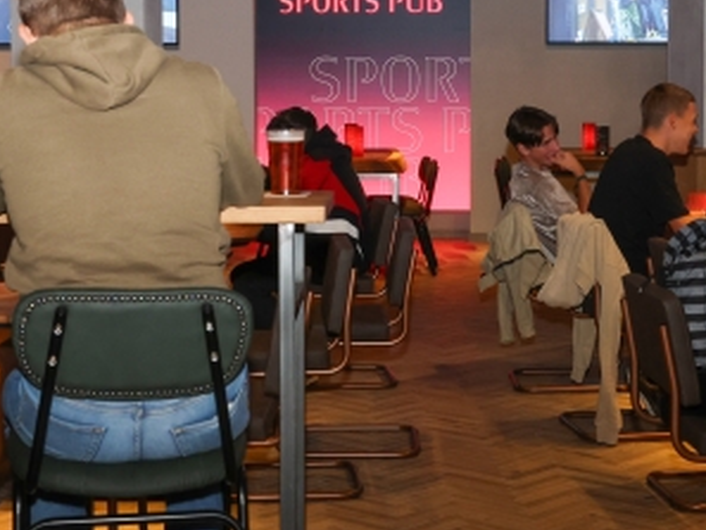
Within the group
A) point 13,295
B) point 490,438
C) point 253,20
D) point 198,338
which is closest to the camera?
point 198,338

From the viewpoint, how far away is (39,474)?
9.18 feet

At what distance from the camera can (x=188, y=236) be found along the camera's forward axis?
2868 mm

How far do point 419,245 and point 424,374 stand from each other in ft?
16.5

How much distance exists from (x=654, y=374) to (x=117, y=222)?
186 cm

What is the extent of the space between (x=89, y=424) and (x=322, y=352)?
7.08ft

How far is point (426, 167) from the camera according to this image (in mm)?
11842

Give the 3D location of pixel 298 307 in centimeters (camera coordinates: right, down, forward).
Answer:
(-12, 9, 339)

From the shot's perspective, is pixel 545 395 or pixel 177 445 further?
pixel 545 395

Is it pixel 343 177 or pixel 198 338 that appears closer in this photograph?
pixel 198 338

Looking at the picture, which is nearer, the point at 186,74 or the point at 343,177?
the point at 186,74

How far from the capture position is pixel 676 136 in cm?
648

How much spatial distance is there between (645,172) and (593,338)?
1019 millimetres

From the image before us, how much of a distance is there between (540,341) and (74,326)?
6274 mm

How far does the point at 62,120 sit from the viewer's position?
282cm

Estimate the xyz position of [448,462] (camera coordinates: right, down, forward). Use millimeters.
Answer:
(347, 723, 5868)

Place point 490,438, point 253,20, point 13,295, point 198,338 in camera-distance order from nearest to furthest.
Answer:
point 198,338 < point 13,295 < point 490,438 < point 253,20

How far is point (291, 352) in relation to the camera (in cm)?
330

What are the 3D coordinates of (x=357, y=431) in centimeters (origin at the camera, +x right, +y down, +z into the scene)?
(2, 66, 637)

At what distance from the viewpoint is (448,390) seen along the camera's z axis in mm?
7292

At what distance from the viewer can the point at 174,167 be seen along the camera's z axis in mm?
2830

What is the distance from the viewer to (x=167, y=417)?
2.81 metres

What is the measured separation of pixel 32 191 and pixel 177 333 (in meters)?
0.41
